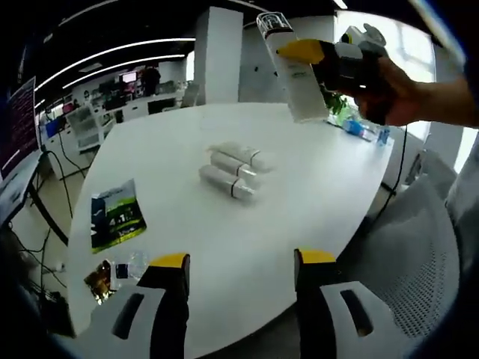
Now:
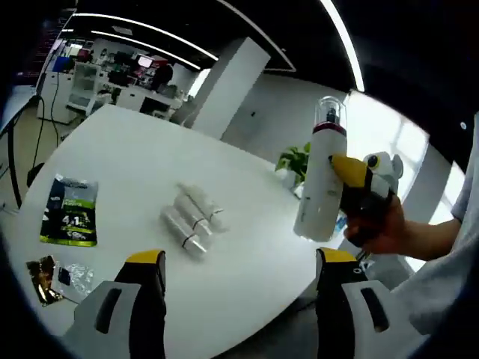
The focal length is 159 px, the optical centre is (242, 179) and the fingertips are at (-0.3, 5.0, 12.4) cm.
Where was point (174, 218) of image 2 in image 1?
[214, 173]
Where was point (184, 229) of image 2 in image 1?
[227, 178]
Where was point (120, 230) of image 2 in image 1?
[166, 206]
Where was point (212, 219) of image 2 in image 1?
[253, 162]
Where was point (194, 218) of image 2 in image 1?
[235, 167]
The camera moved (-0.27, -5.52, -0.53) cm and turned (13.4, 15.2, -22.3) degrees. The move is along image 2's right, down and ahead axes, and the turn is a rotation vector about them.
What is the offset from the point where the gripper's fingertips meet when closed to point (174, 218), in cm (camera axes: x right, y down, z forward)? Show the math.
Same point in image 1: (214, 173)
Lens distortion: too large to triangulate
Estimated depth: about 27.4 cm
Right of the camera: about -12.7 cm
Down from the camera: about 7.4 cm
From the fingertips = (right, down, depth) - fingertips = (-12.7, 7.4, 27.4) - (-0.3, 5.0, 12.4) = (-12.4, 2.4, 15.0) cm
Would closing now pinch that exact spot? no
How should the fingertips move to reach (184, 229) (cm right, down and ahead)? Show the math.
Same point in image 1: (227, 178)
Lens distortion: too large to triangulate
Estimated depth: about 26.5 cm
Right of the camera: about -10.5 cm
Down from the camera: about 9.0 cm
From the fingertips = (right, down, depth) - fingertips = (-10.5, 9.0, 26.5) - (-0.3, 5.0, 12.4) = (-10.2, 4.0, 14.1) cm
Would closing now pinch that exact spot? no
